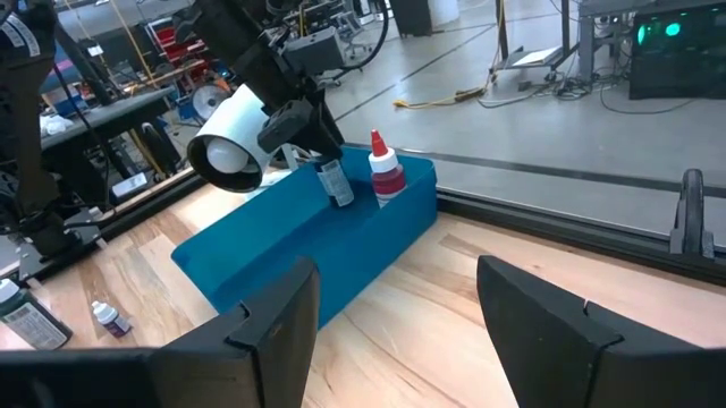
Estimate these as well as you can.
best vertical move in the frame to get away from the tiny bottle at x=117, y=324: up
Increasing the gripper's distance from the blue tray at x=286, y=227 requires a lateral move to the right.
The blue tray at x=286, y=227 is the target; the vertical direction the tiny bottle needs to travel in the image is up.
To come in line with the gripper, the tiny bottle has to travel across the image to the right.
